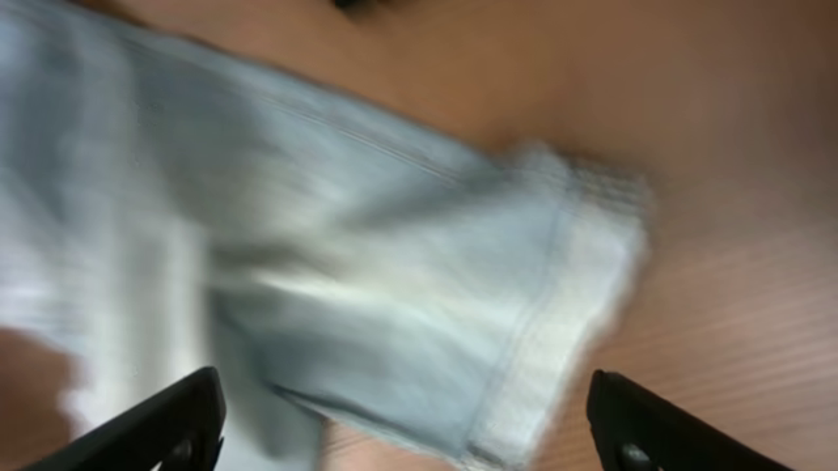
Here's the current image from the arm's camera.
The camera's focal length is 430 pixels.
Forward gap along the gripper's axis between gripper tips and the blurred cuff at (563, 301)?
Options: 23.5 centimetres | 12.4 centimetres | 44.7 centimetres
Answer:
12.4 centimetres
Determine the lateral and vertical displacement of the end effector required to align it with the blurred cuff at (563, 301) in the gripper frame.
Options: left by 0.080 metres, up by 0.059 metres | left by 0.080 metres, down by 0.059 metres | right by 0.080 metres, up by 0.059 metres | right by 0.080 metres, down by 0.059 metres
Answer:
right by 0.080 metres, down by 0.059 metres
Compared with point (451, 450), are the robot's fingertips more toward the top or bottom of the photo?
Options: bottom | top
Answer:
top
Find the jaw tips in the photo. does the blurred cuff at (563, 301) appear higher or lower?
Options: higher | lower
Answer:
higher
